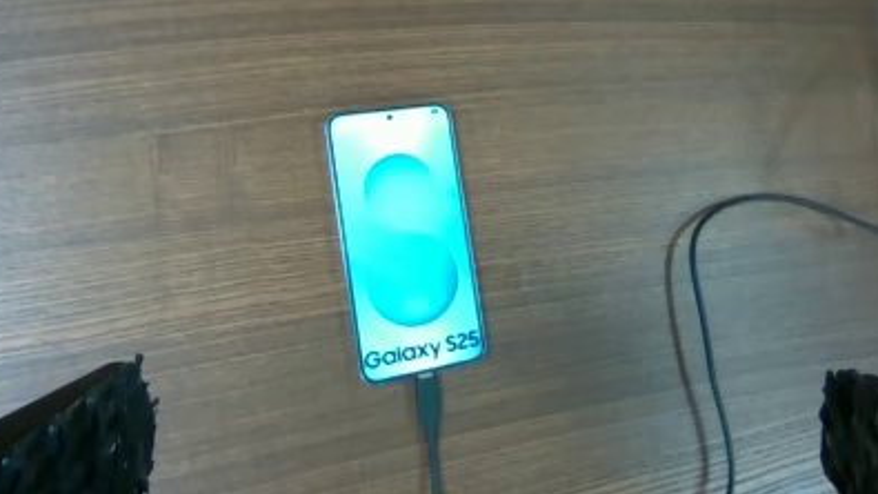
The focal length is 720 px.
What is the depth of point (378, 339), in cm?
38.6
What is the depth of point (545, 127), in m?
0.442
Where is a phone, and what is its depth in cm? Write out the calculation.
Position in the image: (398, 192)
Edge pixels: (385, 111), (425, 370)
Apparent size = sqrt((425 - 385)^2 + (370 - 111)^2) = 262 px
Real size ≈ 14.4 cm
Depth = focal length * real size / apparent size = 720 * 14.4 / 262 = 39.6 cm
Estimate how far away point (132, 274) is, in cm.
35.7
